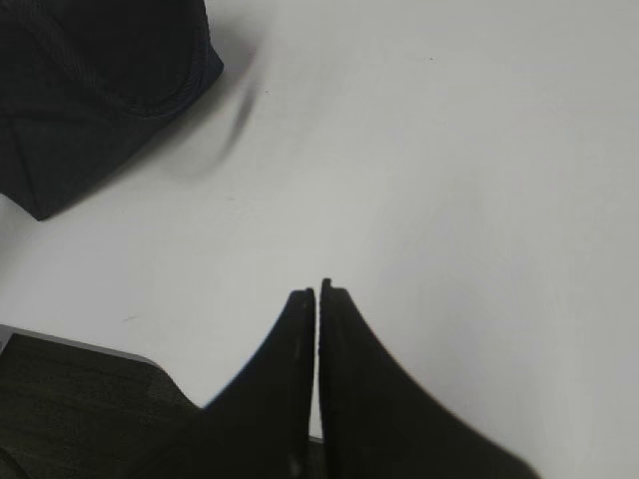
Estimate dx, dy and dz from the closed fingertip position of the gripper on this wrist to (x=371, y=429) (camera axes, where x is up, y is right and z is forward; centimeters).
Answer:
(-0.2, 0.8, -5.5)

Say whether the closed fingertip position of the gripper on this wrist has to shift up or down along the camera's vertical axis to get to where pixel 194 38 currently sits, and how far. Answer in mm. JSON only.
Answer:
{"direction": "up", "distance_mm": 168}

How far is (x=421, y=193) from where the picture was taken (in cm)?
41.0

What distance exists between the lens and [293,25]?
550 millimetres

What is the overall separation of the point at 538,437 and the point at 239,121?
352 millimetres

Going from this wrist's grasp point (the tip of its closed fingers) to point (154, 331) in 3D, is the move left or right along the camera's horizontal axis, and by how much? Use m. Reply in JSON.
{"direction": "left", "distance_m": 0.118}

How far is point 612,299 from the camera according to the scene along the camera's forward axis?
1.147ft

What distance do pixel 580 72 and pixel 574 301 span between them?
258 mm

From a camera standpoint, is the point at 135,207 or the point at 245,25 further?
the point at 245,25

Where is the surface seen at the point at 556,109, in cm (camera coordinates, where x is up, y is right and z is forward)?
(10.4, 21.8, 45.9)

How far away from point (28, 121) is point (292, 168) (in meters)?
0.199

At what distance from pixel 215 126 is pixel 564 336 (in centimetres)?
34.0

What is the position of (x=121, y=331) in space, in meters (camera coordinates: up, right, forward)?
(-0.078, -0.142, 0.350)

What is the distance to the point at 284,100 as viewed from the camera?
48.2 cm

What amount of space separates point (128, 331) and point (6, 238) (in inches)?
5.65

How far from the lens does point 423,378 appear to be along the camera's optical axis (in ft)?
1.062

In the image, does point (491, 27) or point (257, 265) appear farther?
point (491, 27)

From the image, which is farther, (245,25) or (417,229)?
(245,25)

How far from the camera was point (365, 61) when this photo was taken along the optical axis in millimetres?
510

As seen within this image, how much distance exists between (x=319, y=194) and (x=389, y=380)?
338 mm

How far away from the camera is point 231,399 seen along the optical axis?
0.242 feet

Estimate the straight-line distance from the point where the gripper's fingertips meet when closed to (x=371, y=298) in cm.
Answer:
24.1

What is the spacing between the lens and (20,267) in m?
0.383

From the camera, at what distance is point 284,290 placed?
1.193 feet

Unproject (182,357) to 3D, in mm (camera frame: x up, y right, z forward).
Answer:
(-94, -96, 337)
